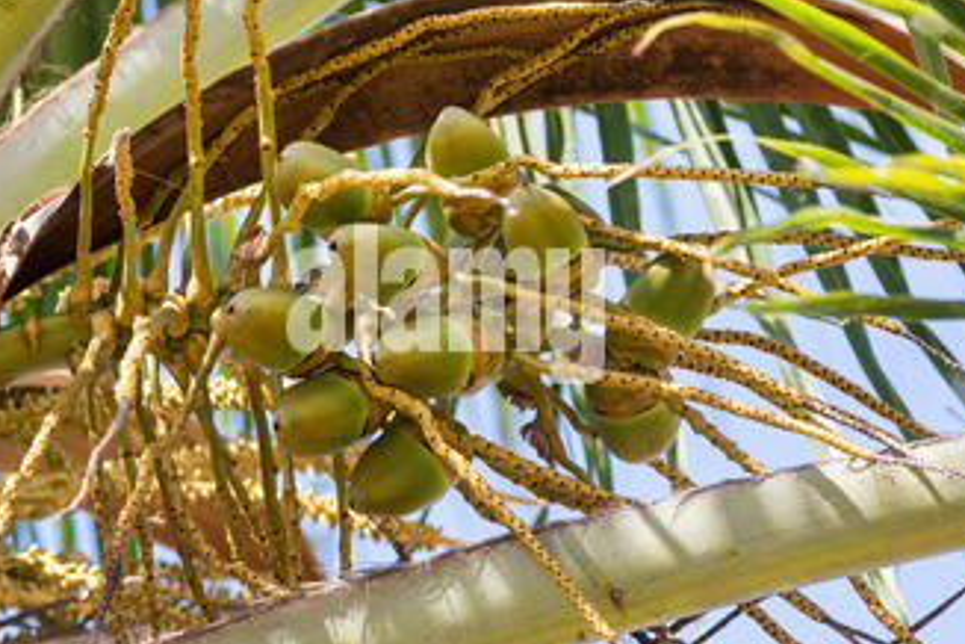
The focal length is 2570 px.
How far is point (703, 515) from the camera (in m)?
2.07
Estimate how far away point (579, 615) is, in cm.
206.1
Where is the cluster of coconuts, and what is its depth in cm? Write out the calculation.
Position in the image: (432, 338)
Edges: (225, 332), (709, 302)
Span in pixels = sqrt((709 - 225)**2 + (332 - 302)**2) = 485 px
Actual span ~ 41.0 cm
Depth = focal length * actual span / span in pixels = 2570 * 41.0 / 485 = 217.3 cm
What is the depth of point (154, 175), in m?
2.36
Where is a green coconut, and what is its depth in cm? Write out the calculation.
Position in the image: (396, 474)
Edges: (349, 488), (441, 465)
Span in pixels = sqrt((441 - 349)**2 + (488 - 465)**2) = 95 px
Actual span ~ 8.0 cm
Depth = focal length * actual span / span in pixels = 2570 * 8.0 / 95 = 216.4 cm
